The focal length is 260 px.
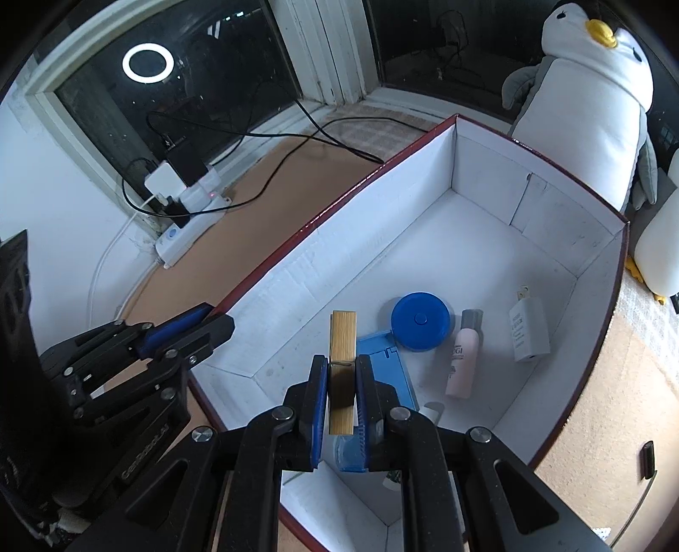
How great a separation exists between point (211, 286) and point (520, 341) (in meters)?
0.324

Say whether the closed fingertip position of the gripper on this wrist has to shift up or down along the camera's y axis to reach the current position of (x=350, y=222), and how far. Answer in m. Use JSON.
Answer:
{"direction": "up", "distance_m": 0.089}

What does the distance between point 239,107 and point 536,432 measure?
0.549 meters

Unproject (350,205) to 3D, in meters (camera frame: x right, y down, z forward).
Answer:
(0.006, -0.060, 0.170)

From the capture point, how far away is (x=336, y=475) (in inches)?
6.88

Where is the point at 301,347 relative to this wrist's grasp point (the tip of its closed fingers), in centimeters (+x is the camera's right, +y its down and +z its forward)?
(-3.6, 1.1, 10.1)

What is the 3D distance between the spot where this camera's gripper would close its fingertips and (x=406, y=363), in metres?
0.095

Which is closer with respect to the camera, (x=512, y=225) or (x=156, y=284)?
(x=512, y=225)

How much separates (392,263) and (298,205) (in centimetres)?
14.6

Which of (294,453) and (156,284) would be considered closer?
(294,453)

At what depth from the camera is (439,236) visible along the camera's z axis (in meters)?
0.248

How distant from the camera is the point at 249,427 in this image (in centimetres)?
6.9

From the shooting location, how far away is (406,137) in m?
0.337

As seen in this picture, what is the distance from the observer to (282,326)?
0.698 ft

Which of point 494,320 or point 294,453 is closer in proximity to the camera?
point 294,453

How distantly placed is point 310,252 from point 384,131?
0.306m

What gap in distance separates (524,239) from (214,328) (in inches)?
11.62

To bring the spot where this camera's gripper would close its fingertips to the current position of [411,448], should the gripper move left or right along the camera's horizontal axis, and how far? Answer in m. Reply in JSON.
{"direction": "right", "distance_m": 0.018}

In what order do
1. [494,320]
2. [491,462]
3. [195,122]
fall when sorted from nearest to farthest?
1. [491,462]
2. [494,320]
3. [195,122]

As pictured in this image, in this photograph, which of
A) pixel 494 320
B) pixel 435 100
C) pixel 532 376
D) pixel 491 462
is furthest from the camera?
pixel 435 100

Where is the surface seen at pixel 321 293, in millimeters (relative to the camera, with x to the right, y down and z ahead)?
(-17, -1, 224)

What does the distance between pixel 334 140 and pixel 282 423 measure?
40.5 cm

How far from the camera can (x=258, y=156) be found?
0.383 m

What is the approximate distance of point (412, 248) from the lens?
0.816 feet

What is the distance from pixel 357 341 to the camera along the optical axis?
21.3cm

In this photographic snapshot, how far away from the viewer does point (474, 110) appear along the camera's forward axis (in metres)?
0.309

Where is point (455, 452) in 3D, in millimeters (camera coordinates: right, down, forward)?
(34, 47, 63)
